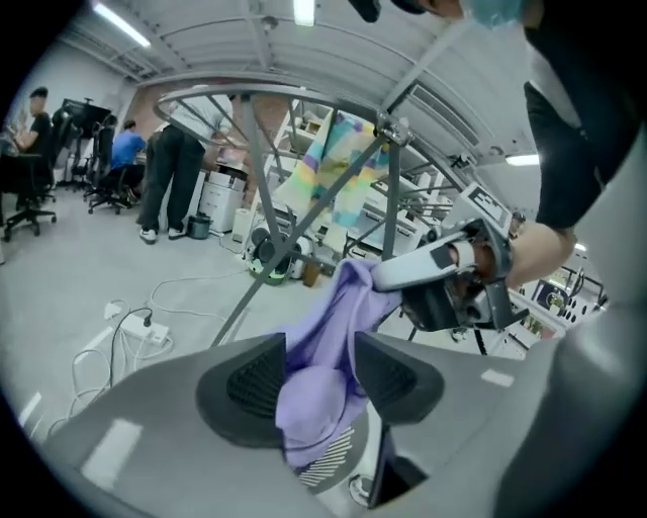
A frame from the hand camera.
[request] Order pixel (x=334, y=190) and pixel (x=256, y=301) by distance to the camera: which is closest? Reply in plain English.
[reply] Pixel (x=334, y=190) is nearer the lens.
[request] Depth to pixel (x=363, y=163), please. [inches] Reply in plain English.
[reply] Its depth is about 10.8 in.
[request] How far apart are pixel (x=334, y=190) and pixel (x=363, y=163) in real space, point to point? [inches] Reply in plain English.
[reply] About 3.4 in.
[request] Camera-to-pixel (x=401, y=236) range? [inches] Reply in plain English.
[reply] It's 66.2 in away.
